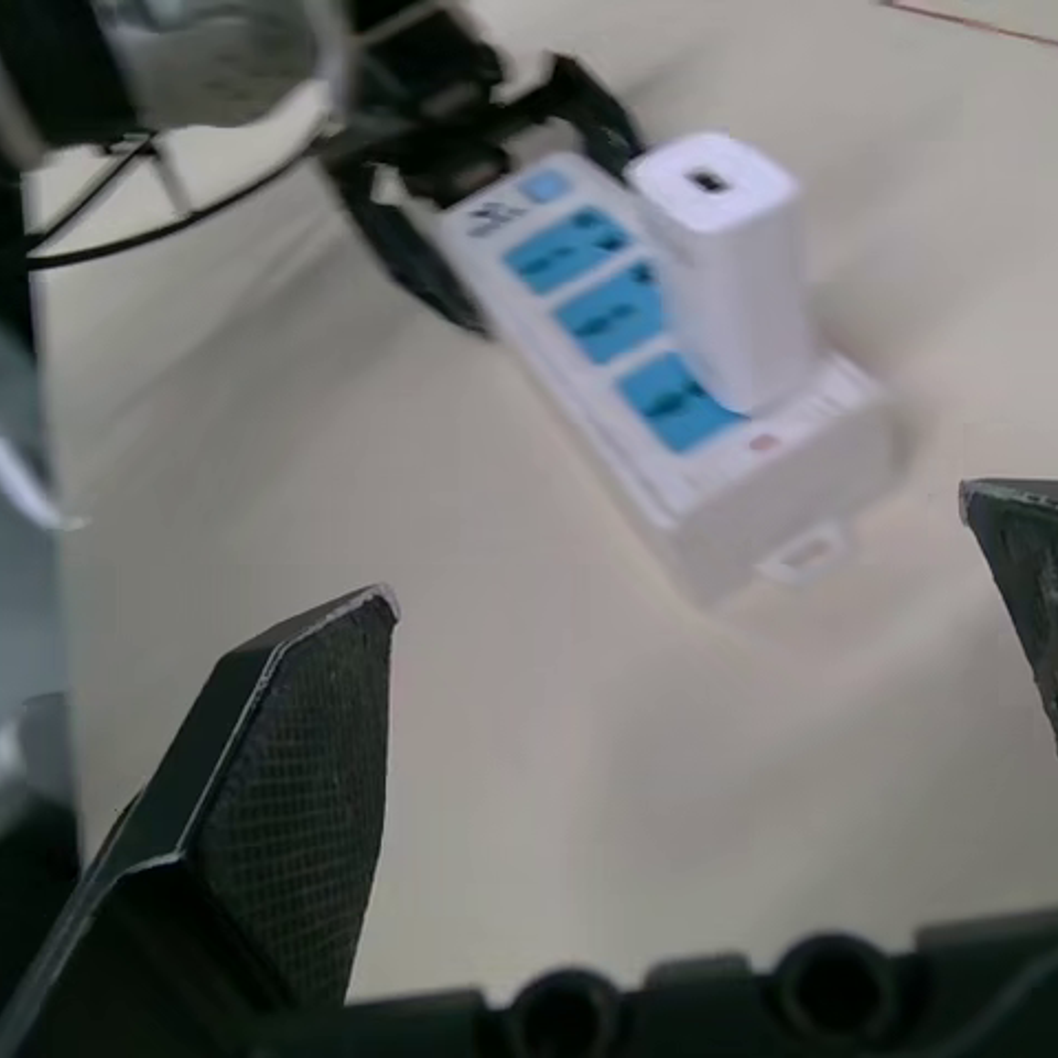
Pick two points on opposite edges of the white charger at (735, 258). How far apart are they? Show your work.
Real size ≈ 5.7 cm
Endpoints: (700, 135), (777, 402)
Apparent size = √((777 - 700)² + (402 - 135)²) = 278 px
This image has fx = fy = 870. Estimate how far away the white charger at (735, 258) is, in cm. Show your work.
Depth = focal length · real size / apparent size = 870 · 5.7 / 278 = 17.8 cm
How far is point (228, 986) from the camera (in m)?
0.06
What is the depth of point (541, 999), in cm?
5.7
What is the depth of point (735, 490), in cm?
18.2
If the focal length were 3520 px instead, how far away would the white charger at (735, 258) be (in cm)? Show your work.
Depth = focal length · real size / apparent size = 3520 · 5.7 / 278 = 72.2 cm
